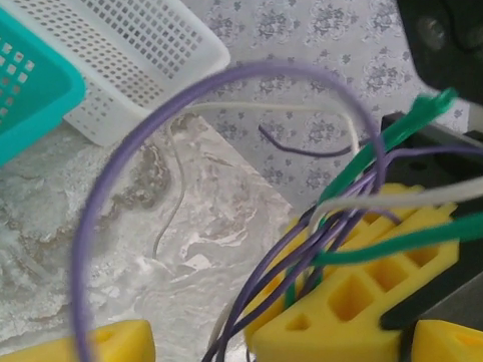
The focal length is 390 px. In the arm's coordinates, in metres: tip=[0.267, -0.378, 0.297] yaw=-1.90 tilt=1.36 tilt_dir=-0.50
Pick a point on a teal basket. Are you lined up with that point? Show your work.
Teal basket: at (15, 88)
Spot straight below the gripper: (262, 354)
Offset right in the picture ≈ -0.142 m
Offset up in the picture ≈ 0.273 m
Picture right, in the arm's axes = (cos(yaw), sin(yaw)) = (cos(-1.90), sin(-1.90)) = (-0.323, -0.946)
Picture up, in the arm's axes = (-sin(yaw), cos(yaw)) = (0.946, -0.323)
Move = offset right × picture right + offset up × picture up = -0.142 × (-0.323, -0.946) + 0.273 × (0.946, -0.323) = (0.304, 0.046) m
Goal = tip + move = (0.267, -0.378) + (0.304, 0.046) = (0.571, -0.332) m
Length of the move = √(0.304² + 0.046²) = 0.307 m
Lined up (within 0.02 m)? 0.307 ≥ 0.02, so no
